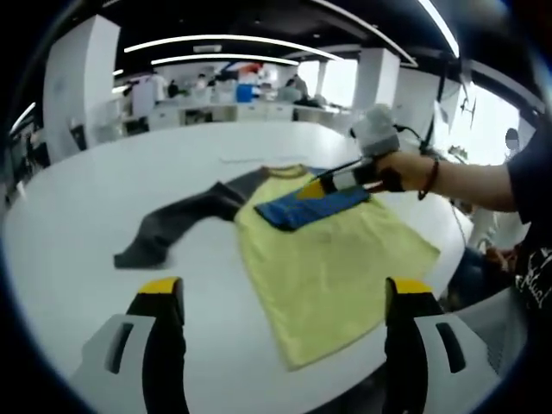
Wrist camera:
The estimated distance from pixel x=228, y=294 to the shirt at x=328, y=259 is 15.5 centimeters.
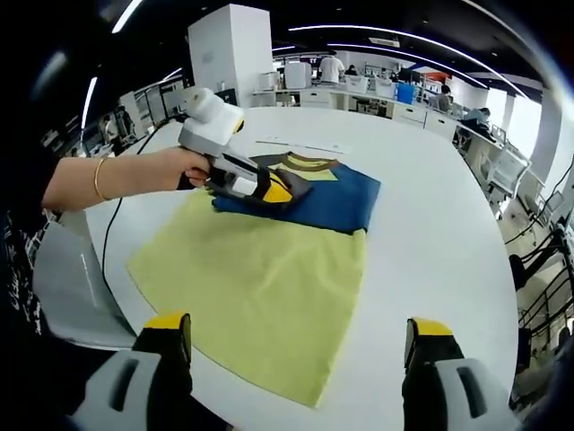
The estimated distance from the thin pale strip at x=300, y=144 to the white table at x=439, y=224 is 42.1 centimeters.
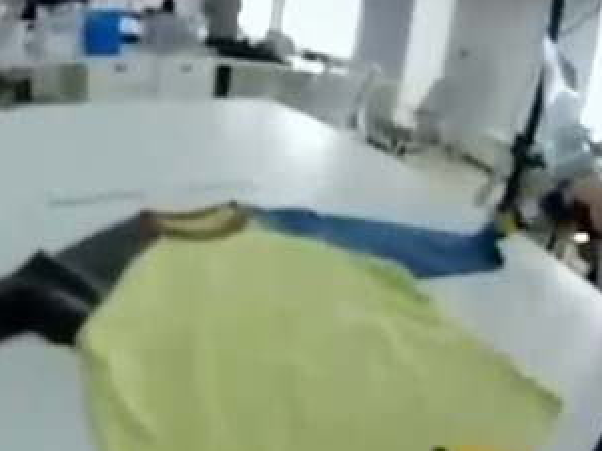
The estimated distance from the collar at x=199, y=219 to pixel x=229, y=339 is 20.3 centimeters.
